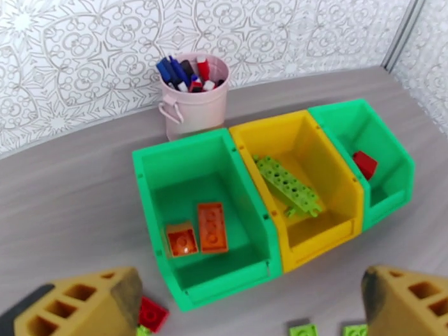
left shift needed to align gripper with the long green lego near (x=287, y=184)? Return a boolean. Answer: false
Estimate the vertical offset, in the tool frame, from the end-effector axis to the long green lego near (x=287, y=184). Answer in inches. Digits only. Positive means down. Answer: 4.5
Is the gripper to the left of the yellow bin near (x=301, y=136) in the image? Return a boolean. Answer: true
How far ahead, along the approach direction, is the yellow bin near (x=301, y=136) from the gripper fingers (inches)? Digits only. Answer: 11.5
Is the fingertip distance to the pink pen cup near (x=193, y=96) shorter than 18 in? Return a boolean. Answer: true
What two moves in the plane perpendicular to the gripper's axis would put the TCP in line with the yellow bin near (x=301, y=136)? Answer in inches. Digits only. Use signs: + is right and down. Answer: (3.1, 2.6)
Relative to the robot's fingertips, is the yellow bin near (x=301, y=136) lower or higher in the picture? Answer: higher
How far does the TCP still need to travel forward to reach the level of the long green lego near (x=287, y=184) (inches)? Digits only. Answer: 9.5
